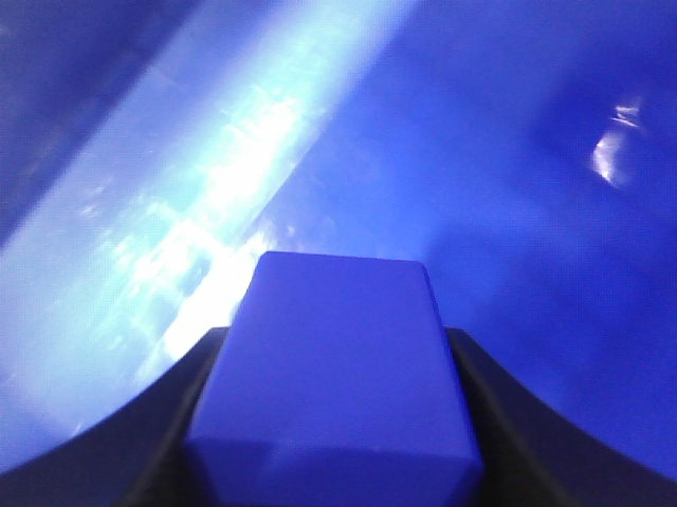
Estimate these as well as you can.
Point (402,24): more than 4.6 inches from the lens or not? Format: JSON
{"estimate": true}
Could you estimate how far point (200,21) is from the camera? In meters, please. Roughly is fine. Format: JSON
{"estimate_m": 0.30}
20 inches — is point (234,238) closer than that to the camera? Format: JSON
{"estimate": true}
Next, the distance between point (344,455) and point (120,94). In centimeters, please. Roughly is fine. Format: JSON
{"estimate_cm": 28}
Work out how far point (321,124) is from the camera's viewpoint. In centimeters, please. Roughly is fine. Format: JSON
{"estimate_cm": 28}
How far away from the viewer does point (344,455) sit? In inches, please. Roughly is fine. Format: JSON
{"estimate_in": 3}
